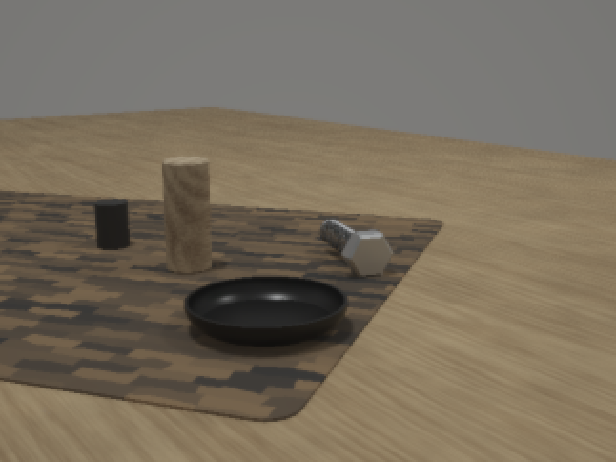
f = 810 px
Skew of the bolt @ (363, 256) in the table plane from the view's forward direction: 19 degrees
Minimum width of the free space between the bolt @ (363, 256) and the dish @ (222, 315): 5 cm
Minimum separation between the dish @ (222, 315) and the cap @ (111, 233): 14 cm
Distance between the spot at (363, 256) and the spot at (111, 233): 17 cm
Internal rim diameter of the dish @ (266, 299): 7 cm
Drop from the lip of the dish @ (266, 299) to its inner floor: 1 cm
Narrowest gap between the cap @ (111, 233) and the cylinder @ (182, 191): 6 cm
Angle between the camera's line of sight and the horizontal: 13 degrees
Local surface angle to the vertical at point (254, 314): 90 degrees
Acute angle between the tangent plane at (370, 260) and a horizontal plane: 90 degrees
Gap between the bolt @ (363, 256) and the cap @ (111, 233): 13 cm
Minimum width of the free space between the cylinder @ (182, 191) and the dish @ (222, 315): 6 cm
